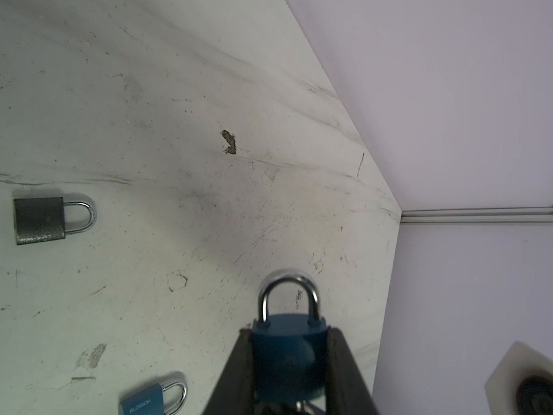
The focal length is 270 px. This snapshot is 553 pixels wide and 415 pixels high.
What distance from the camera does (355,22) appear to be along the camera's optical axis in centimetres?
45.7

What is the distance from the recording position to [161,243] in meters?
0.297

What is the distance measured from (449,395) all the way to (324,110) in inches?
24.68

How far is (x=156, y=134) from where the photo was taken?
0.296 m

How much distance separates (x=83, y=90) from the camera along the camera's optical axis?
25.0 cm

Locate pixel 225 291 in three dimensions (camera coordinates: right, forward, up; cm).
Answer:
(-6.3, 35.3, -9.7)

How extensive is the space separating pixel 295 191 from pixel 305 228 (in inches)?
2.51

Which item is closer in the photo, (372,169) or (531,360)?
(531,360)

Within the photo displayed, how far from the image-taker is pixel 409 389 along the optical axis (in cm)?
64.8

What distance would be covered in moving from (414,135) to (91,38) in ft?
1.948

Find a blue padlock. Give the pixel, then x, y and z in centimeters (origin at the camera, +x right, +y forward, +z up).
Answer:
(289, 356), at (0.4, 8.2, -4.0)

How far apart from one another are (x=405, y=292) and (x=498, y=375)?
2.302 feet

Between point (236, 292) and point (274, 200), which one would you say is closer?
point (236, 292)

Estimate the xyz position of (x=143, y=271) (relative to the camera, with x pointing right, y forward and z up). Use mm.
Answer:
(-130, 285, -58)

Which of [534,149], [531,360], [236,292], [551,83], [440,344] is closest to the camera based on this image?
[531,360]

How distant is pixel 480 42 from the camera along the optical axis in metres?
0.408

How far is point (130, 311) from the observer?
276 millimetres

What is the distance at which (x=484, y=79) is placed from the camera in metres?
0.449
